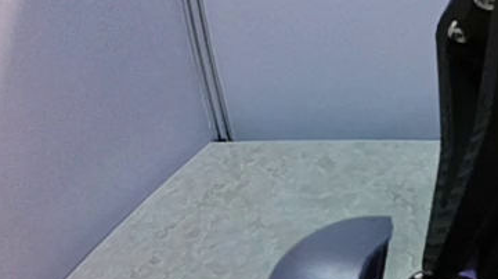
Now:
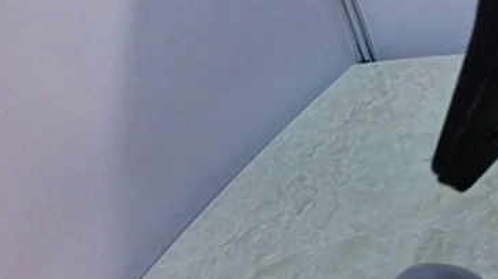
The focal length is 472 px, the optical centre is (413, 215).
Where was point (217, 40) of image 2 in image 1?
[81, 112]
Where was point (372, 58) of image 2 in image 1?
[229, 137]
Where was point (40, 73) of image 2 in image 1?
out of view
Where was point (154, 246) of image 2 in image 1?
out of view
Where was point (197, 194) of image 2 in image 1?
[52, 268]
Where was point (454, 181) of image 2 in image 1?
moved
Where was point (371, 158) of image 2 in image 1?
[220, 244]
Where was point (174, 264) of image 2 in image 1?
out of view
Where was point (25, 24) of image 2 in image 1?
out of view
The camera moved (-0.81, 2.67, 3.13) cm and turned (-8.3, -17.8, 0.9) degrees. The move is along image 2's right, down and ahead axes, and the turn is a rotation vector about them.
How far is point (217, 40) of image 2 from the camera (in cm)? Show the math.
In image 1: (81, 112)
Lens distortion: too large to triangulate
Estimated depth ≈ 66.5 cm
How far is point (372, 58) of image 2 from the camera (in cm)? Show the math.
In image 1: (229, 137)
Lens distortion: too large to triangulate
Estimated depth ≈ 101.3 cm
